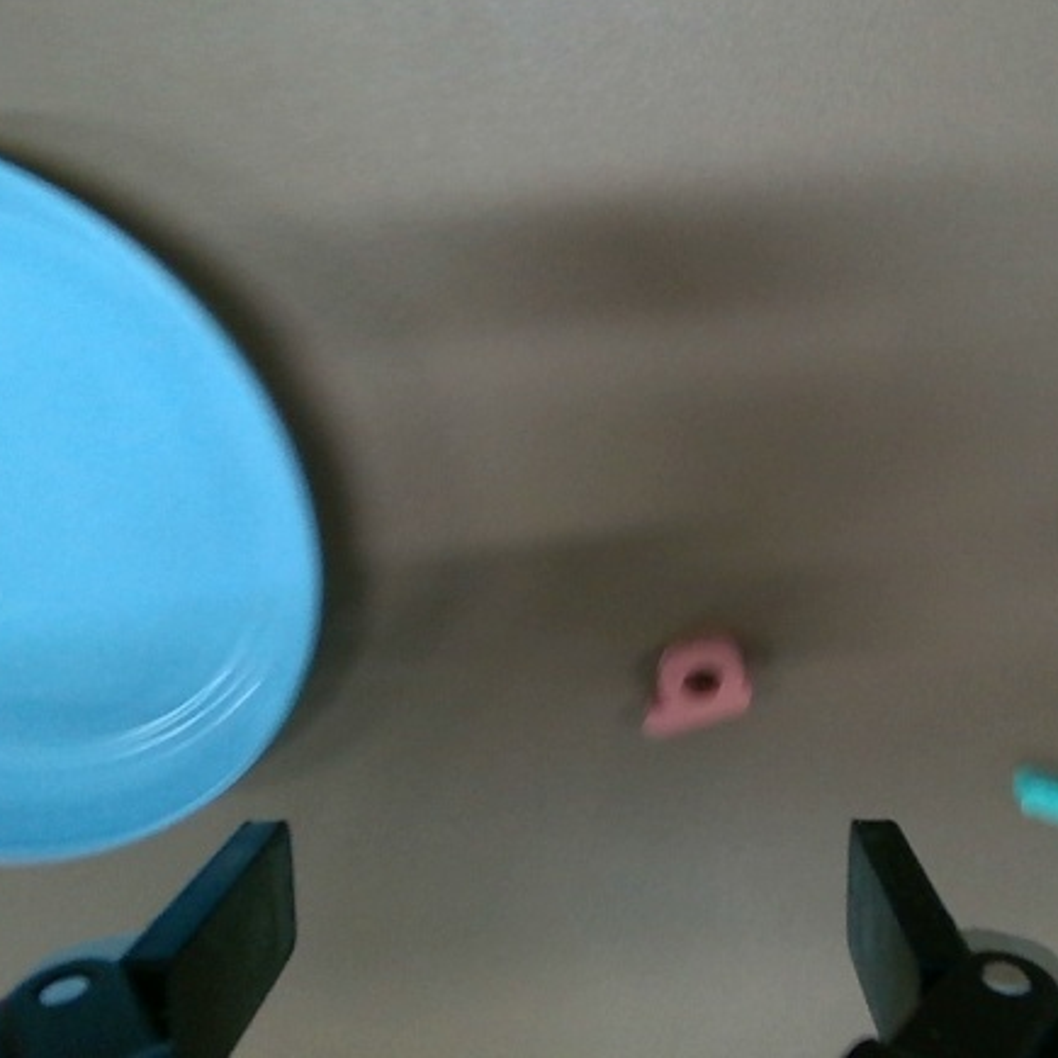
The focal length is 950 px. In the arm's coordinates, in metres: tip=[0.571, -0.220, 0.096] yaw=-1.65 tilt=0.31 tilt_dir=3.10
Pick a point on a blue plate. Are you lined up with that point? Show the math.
Blue plate: at (81, 533)
Spot straight below the gripper: (589, 556)
Gap right in the image ≈ -0.135 m
Gap up in the image ≈ 0.013 m
Image right, in the arm's axes = (cos(yaw), sin(yaw)) = (cos(-1.65), sin(-1.65)) = (-0.079, -0.997)
Image up, in the arm's axes = (-sin(yaw), cos(yaw)) = (0.997, -0.079)
Move = gap right · image right + gap up · image up = -0.135 · (-0.079, -0.997) + 0.013 · (0.997, -0.079) = (0.024, 0.134) m
Target = tip + move = (0.571, -0.220) + (0.024, 0.134) = (0.595, -0.086) m
Length of the move = √(0.024² + 0.134²) = 0.136 m
Lined up (within 0.02 m)? 0.136 ≥ 0.02, so no
